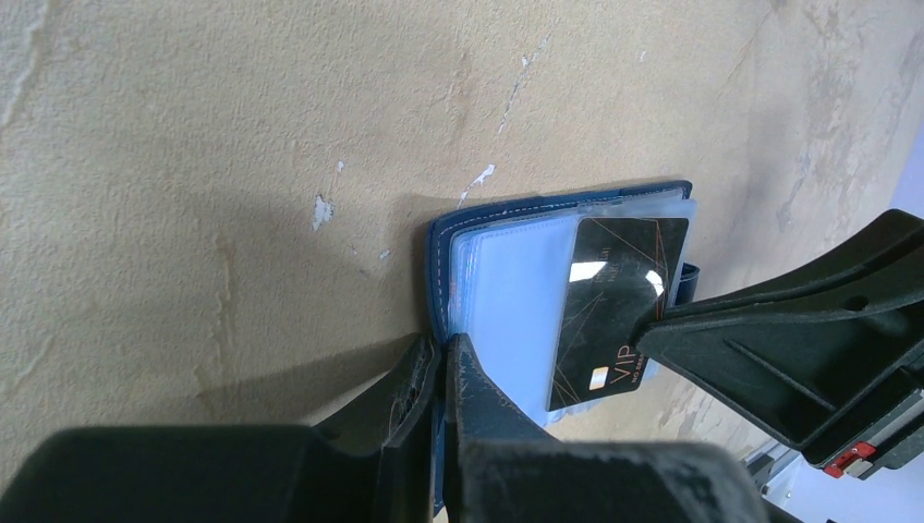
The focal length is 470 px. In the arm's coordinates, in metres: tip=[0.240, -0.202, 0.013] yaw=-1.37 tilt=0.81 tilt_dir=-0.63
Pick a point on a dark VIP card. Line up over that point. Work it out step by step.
Dark VIP card: at (627, 247)
Going straight down, the gripper lands at: (431, 336)
Gap right in the picture ≈ 0.084 m
Gap up in the picture ≈ 0.020 m
Picture right, in the arm's axes = (cos(yaw), sin(yaw)) = (cos(-1.37), sin(-1.37)) = (0.199, -0.980)
Picture up, in the arm's axes = (-sin(yaw), cos(yaw)) = (0.980, 0.199)
Move = gap right * picture right + gap up * picture up = 0.084 * (0.199, -0.980) + 0.020 * (0.980, 0.199) = (0.036, -0.078) m
Goal = tip + move = (0.240, -0.202) + (0.036, -0.078) = (0.276, -0.280) m
Distance to move = sqrt(0.036^2 + (-0.078)^2) = 0.086 m
Lined up before the move (within 0.02 m)? 0.086 >= 0.02, so no
